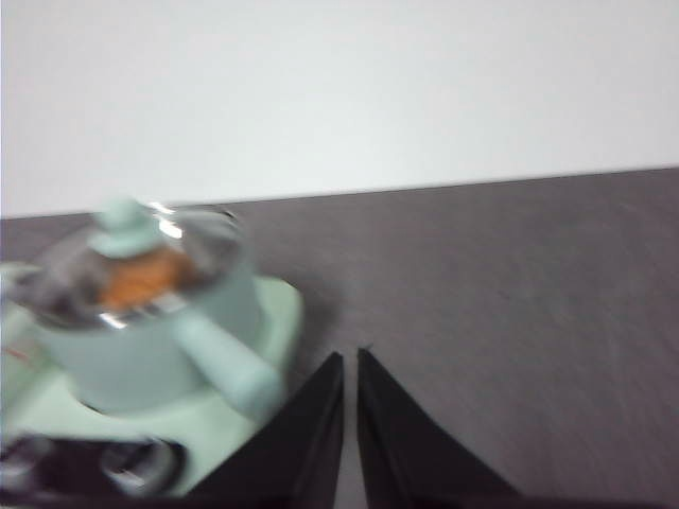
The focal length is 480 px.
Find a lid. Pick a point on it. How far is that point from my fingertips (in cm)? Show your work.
Where the fingertips would meet: at (351, 367), depth ≈ 12.3 cm
Lid: at (138, 264), depth ≈ 34.6 cm
Ahead = object depth − fingertip depth = 34.6 − 12.3 = 22.3 cm
Right of the fingertips ≈ -15.2 cm
Down from the fingertips ≈ -2.1 cm
Distance = √(ahead² + right² + down²) = √(22.3² + (-15.2)² + (-2.1)²) = 27.1 cm
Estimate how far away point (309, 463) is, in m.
0.07
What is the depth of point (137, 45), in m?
0.70
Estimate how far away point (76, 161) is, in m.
0.81
